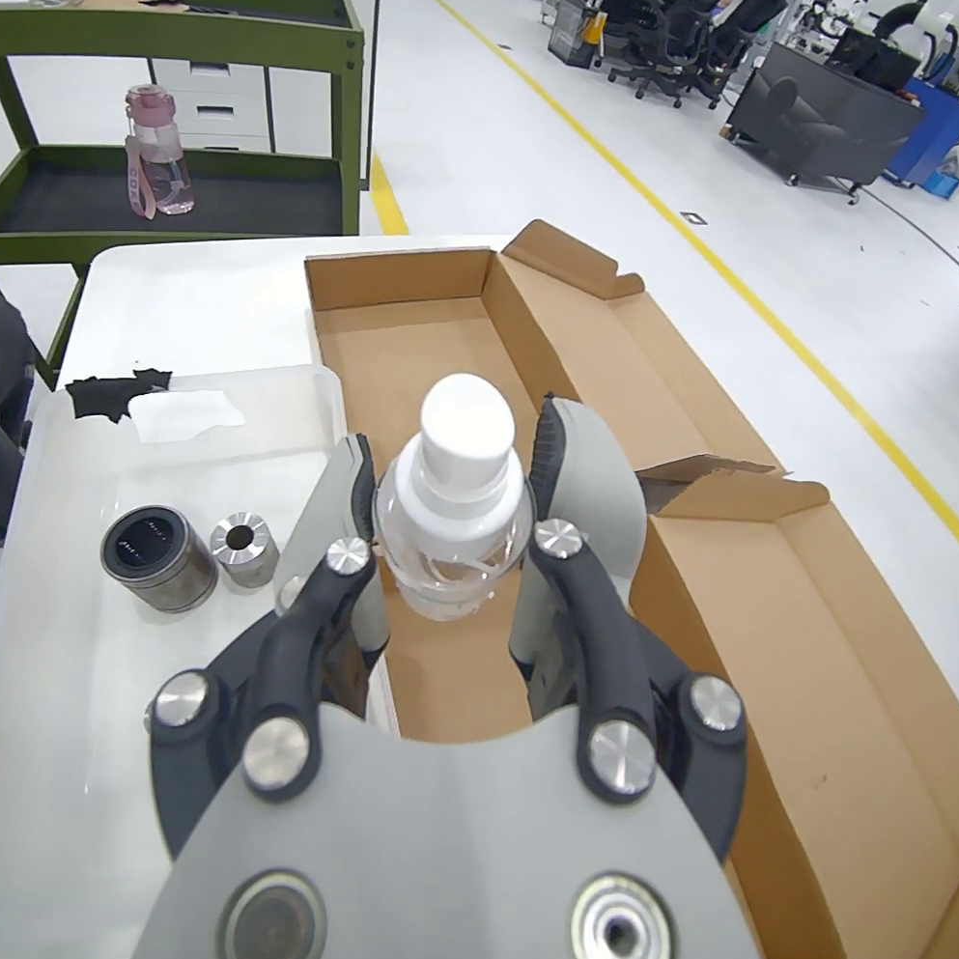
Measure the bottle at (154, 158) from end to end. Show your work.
True span ≈ 22.0 cm
Opposite edges: (143, 85), (164, 213)
Span in the image = √((164 - 143)² + (213 - 85)²) = 130 px
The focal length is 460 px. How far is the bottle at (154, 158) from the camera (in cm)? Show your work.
Depth = focal length × true span / span in the image = 460 × 22.0 / 130 = 77.8 cm
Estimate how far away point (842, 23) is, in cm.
246.3
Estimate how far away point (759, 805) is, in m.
0.26
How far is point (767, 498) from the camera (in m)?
0.41
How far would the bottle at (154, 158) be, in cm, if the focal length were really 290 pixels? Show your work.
Depth = focal length × true span / span in the image = 290 × 22.0 / 130 = 49.1 cm
